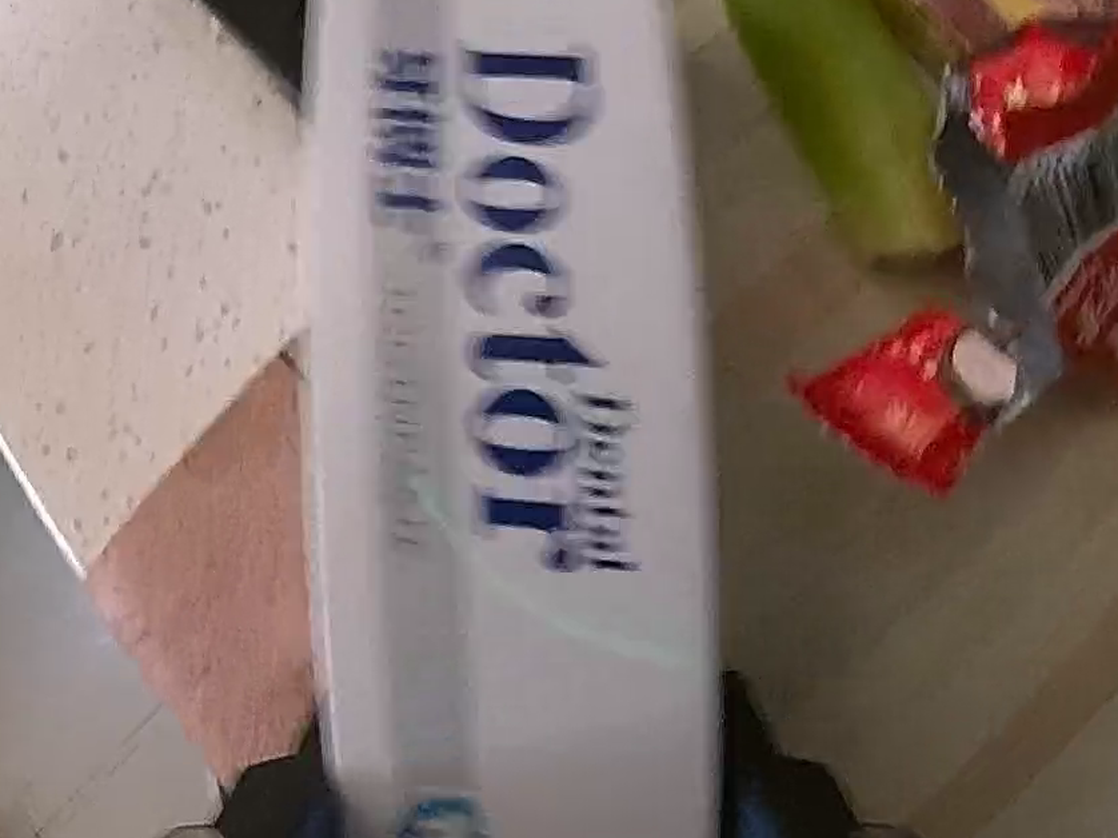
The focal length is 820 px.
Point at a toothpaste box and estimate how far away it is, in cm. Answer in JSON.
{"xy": [512, 425], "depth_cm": 9.1}
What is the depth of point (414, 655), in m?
0.090
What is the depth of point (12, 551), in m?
0.999
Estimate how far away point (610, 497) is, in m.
0.090
